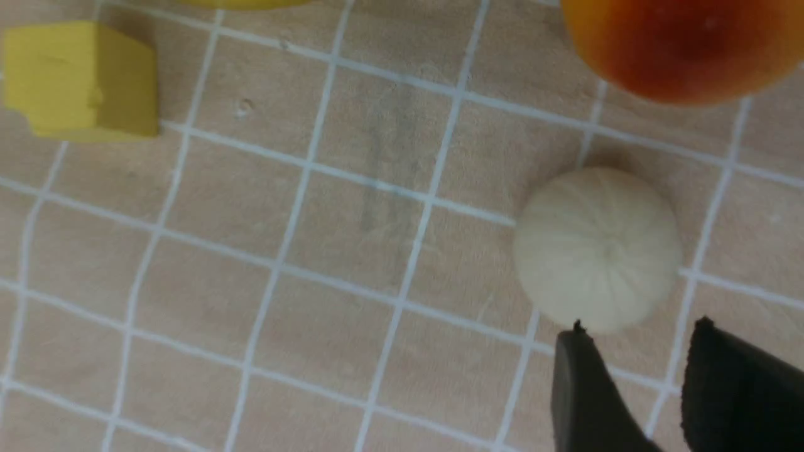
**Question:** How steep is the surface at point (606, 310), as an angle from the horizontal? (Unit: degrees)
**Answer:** 33 degrees

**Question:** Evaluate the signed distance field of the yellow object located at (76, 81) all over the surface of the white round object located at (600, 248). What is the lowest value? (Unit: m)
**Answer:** 0.148 meters

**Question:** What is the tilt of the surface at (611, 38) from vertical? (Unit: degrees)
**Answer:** 17 degrees

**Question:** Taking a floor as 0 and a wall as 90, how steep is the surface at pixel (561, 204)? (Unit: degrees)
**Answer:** 32 degrees

